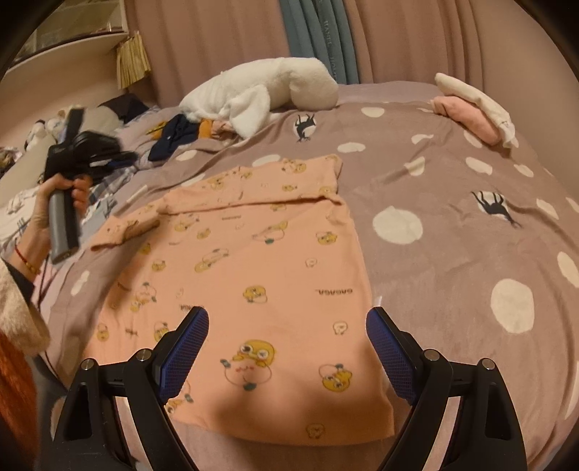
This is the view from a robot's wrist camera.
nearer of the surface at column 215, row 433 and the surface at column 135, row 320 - the surface at column 215, row 433
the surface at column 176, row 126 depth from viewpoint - 65.2 cm
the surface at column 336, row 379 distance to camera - 14.8 cm
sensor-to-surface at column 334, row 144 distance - 50.0 cm
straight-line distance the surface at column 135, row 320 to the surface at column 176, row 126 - 72.6 cm
